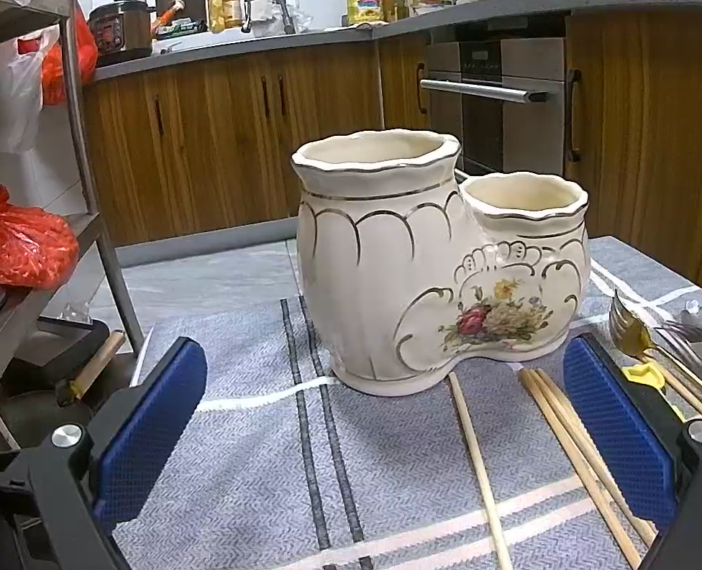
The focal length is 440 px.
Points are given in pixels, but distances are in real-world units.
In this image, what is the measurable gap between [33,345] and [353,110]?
1323mm

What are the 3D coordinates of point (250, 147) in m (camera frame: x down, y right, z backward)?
(-0.493, -0.373, -1.540)

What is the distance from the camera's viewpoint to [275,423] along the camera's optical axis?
0.233m

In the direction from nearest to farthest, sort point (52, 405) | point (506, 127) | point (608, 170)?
point (608, 170)
point (52, 405)
point (506, 127)

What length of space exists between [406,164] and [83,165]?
800mm

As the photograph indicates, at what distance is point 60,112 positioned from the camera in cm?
124.8

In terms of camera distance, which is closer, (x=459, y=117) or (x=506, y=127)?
(x=506, y=127)

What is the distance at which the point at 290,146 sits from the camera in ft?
5.169

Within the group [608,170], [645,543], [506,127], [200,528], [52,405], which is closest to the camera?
[645,543]

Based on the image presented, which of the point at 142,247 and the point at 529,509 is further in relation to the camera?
the point at 142,247

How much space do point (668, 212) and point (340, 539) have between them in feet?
1.806

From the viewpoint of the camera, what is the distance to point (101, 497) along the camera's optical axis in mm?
63

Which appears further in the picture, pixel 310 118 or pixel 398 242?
pixel 310 118

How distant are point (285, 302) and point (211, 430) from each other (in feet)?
0.427

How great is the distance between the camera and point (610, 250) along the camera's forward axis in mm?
358

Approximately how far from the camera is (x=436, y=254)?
0.200 m

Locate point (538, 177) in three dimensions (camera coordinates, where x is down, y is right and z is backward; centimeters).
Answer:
(-6.7, 12.1, -26.3)

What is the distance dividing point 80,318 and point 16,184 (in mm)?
464

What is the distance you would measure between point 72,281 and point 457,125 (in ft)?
4.266

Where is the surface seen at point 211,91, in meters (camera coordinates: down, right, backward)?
(-0.668, -0.509, -1.412)

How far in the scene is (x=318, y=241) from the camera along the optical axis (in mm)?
206

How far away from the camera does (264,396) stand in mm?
252

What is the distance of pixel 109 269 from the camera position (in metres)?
0.843
